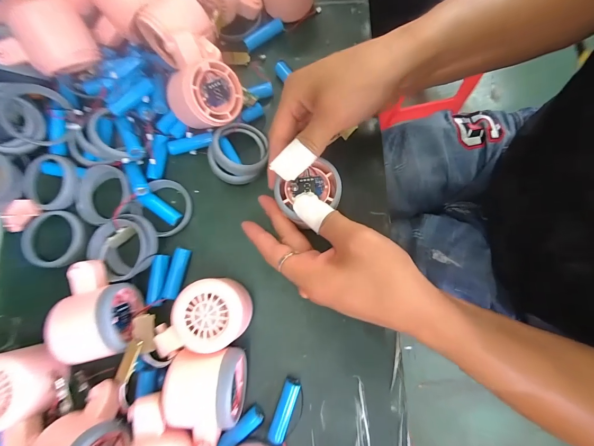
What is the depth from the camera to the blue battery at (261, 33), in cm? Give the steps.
Edges: (245, 46), (283, 23)
Real size across the line of sight ≈ 5.1 cm
Size in the image = √((283 - 245)² + (46 - 23)²) = 44 px
Focal length ≈ 290 px
Depth = focal length × real size / size in the image = 290 × 5.1 / 44 = 33.6 cm
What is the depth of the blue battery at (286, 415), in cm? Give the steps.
Edges: (295, 378), (273, 444)
Real size across the line of sight ≈ 6.3 cm
Size in the image = √((295 - 273)² + (444 - 378)²) = 70 px
Depth = focal length × real size / size in the image = 290 × 6.3 / 70 = 26.1 cm
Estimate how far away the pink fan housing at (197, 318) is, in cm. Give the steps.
Edges: (156, 328), (247, 328)
Real size across the line of sight ≈ 8.1 cm
Size in the image = 247 - 156 = 91 px
Depth = focal length × real size / size in the image = 290 × 8.1 / 91 = 25.8 cm
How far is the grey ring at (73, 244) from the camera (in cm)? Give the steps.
Edges: (20, 239), (85, 239)
Real size across the line of sight ≈ 6.7 cm
Size in the image = 85 - 20 = 65 px
Depth = focal length × real size / size in the image = 290 × 6.7 / 65 = 29.9 cm
